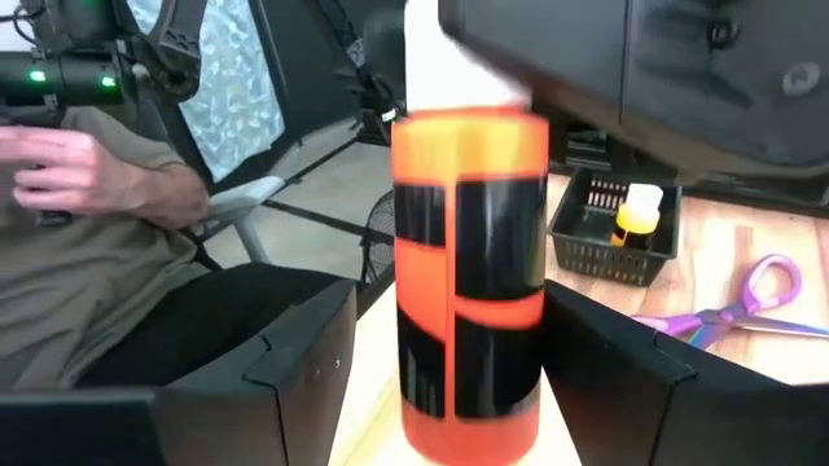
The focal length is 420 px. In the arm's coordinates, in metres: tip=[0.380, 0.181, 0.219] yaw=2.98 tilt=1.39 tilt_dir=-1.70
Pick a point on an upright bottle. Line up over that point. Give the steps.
Upright bottle: at (469, 277)
Where the gripper would land: (454, 301)
Offset right in the image ~ 0.004 m
Offset up in the image ~ -0.022 m, ignoring height (the point only appears above the landing spot because of the viewpoint)
Image right, in the arm's axes = (cos(yaw), sin(yaw)) = (cos(2.98), sin(2.98)) = (-0.987, 0.161)
Image up, in the arm's axes = (-sin(yaw), cos(yaw)) = (-0.161, -0.987)
Move = offset right * image right + offset up * image up = 0.004 * (-0.987, 0.161) + (-0.022) * (-0.161, -0.987) = (0.000, 0.022) m
Target = tip + move = (0.380, 0.181) + (0.000, 0.022) = (0.380, 0.203) m
Length of the move = sqrt(0.000**2 + 0.022**2) = 0.022 m
Already lined up (within 0.02 m)? 0.022 >= 0.02, so no
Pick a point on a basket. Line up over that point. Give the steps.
Basket: at (600, 258)
Where the gripper would land: (454, 301)
Offset right in the image ~ 0.143 m
Offset up in the image ~ 0.249 m
Image right, in the arm's axes = (cos(yaw), sin(yaw)) = (cos(2.98), sin(2.98)) = (-0.987, 0.161)
Image up, in the arm's axes = (-sin(yaw), cos(yaw)) = (-0.161, -0.987)
Move = offset right * image right + offset up * image up = 0.143 * (-0.987, 0.161) + 0.249 * (-0.161, -0.987) = (-0.181, -0.223) m
Target = tip + move = (0.380, 0.181) + (-0.181, -0.223) = (0.199, -0.042) m
Length of the move = sqrt((-0.181)**2 + (-0.223)**2) = 0.287 m
Already lined up (within 0.02 m)? 0.287 >= 0.02, so no
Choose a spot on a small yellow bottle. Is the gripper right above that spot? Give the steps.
Small yellow bottle: at (635, 214)
Where the gripper would land: (454, 301)
Offset right in the image ~ 0.169 m
Offset up in the image ~ 0.246 m
Image right, in the arm's axes = (cos(yaw), sin(yaw)) = (cos(2.98), sin(2.98)) = (-0.987, 0.161)
Image up, in the arm's axes = (-sin(yaw), cos(yaw)) = (-0.161, -0.987)
Move = offset right * image right + offset up * image up = 0.169 * (-0.987, 0.161) + 0.246 * (-0.161, -0.987) = (-0.206, -0.216) m
Target = tip + move = (0.380, 0.181) + (-0.206, -0.216) = (0.174, -0.035) m
Length of the move = sqrt((-0.206)**2 + (-0.216)**2) = 0.298 m
Lined up (within 0.02 m)? 0.298 >= 0.02, so no
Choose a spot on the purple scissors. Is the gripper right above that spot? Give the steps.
Purple scissors: at (736, 310)
Where the gripper would land: (454, 301)
Offset right in the image ~ 0.243 m
Offset up in the image ~ 0.195 m, ignoring height (the point only appears below the landing spot because of the viewpoint)
Image right, in the arm's axes = (cos(yaw), sin(yaw)) = (cos(2.98), sin(2.98)) = (-0.987, 0.161)
Image up, in the arm's axes = (-sin(yaw), cos(yaw)) = (-0.161, -0.987)
Move = offset right * image right + offset up * image up = 0.243 * (-0.987, 0.161) + 0.195 * (-0.161, -0.987) = (-0.271, -0.153) m
Target = tip + move = (0.380, 0.181) + (-0.271, -0.153) = (0.109, 0.028) m
Length of the move = sqrt((-0.271)**2 + (-0.153)**2) = 0.311 m
Lined up (within 0.02 m)? 0.311 >= 0.02, so no
